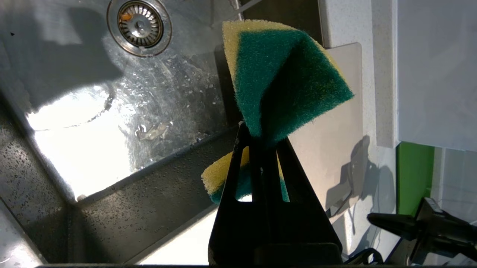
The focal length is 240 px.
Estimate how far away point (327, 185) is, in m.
0.501
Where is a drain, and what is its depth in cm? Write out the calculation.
Pixel: (138, 18)
Opposite edges: (109, 28), (171, 28)
Size in the image = 171 - 109 = 62 px
Actual size ≈ 11.2 cm
Depth = focal length × actual size / size in the image = 240 × 11.2 / 62 = 43.4 cm
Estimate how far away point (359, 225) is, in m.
0.635
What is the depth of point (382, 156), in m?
0.652
